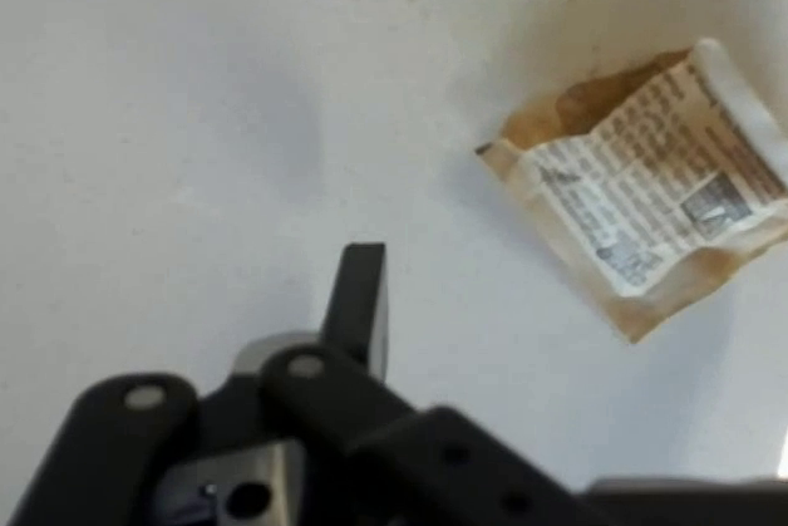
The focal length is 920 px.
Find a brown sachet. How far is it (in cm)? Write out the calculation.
Location: (654, 190)
Opposite edges: (548, 245), (765, 105)
Apparent span = sqrt((765 - 548)^2 + (245 - 105)^2) = 258 px
True span: about 4.8 cm
Distance from the camera = focal length * true span / apparent span = 920 * 4.8 / 258 = 17.1 cm
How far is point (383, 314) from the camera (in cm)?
15.6
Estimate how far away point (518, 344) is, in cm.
18.8
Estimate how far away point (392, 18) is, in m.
0.169
